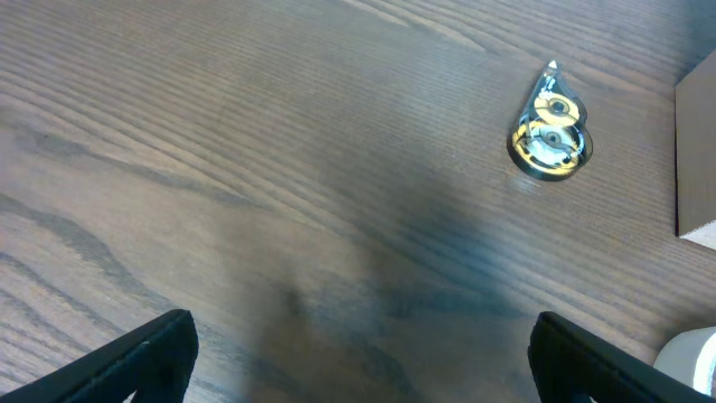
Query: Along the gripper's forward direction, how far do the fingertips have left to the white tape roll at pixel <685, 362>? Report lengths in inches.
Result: 1.5 inches
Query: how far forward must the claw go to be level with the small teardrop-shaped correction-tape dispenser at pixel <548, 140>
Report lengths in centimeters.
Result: 14.2 centimeters
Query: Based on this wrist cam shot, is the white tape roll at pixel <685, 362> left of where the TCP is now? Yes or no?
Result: no
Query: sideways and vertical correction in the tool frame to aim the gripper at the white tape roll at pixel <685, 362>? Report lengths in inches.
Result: 5.5 inches to the right, 2.3 inches down
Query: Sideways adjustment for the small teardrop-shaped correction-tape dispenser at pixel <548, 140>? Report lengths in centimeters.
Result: 11.4 centimeters to the right
